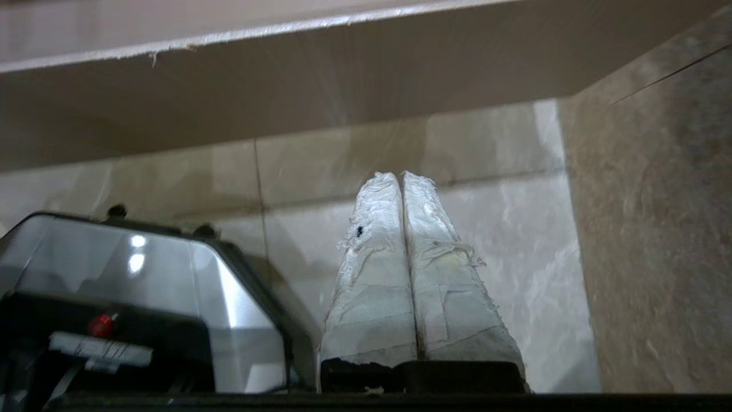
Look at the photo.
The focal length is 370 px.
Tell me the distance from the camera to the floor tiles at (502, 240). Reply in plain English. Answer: The camera is separated from the floor tiles at (502, 240) by 0.637 m.
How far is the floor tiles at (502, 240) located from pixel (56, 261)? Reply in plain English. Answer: As the crow flies, the floor tiles at (502, 240) to pixel (56, 261) is 0.629 m.
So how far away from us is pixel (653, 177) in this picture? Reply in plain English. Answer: Pixel (653, 177) appears at a camera distance of 0.451 m.
